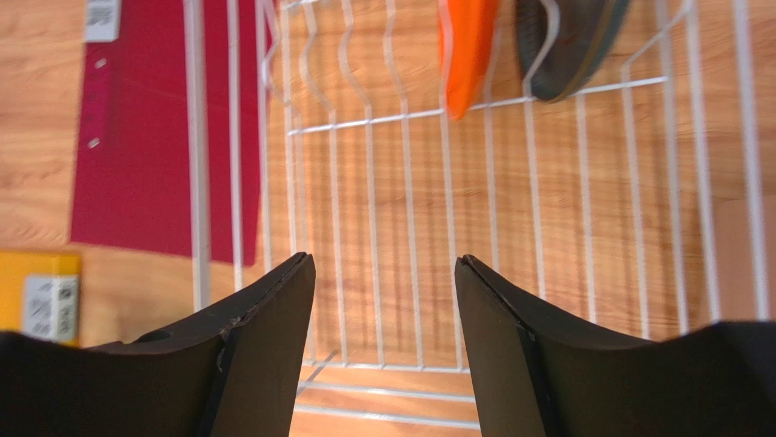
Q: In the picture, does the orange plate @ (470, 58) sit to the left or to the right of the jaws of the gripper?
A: Right
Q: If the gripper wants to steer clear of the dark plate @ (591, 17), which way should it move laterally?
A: Left
